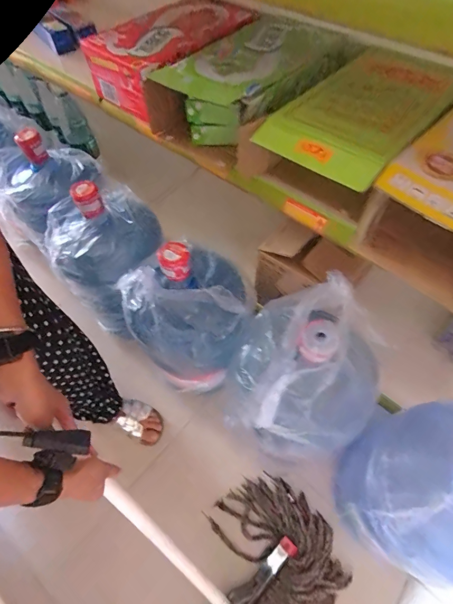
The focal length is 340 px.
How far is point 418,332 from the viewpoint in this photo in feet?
2.928

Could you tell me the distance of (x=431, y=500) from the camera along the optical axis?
48.5cm

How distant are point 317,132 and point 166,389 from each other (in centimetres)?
76.6

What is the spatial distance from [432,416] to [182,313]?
478 mm

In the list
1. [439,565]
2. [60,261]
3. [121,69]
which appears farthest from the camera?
[60,261]

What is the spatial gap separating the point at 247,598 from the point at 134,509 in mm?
392

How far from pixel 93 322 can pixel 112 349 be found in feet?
0.342

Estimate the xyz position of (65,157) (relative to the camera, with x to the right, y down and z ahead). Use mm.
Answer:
(-447, -401, 940)

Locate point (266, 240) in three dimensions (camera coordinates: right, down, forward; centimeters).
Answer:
(13.7, -21.2, 116.4)

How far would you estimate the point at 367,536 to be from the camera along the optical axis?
0.676m

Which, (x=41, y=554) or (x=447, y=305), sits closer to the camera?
(x=447, y=305)

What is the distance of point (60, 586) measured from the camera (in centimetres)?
75.5

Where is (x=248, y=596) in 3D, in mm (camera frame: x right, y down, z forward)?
(47, 629, 721)

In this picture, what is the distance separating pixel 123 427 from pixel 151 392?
0.406 ft

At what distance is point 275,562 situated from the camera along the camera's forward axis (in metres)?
0.754

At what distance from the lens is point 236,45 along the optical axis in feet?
2.407

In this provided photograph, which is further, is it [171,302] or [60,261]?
[60,261]

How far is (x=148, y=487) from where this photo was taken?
85.6 centimetres

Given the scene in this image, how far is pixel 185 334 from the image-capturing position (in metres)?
0.659

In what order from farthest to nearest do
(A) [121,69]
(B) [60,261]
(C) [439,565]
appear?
1. (B) [60,261]
2. (A) [121,69]
3. (C) [439,565]

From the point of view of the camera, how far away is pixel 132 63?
27.08 inches

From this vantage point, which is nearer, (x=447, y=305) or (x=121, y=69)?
(x=447, y=305)

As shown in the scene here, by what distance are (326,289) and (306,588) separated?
0.646 meters
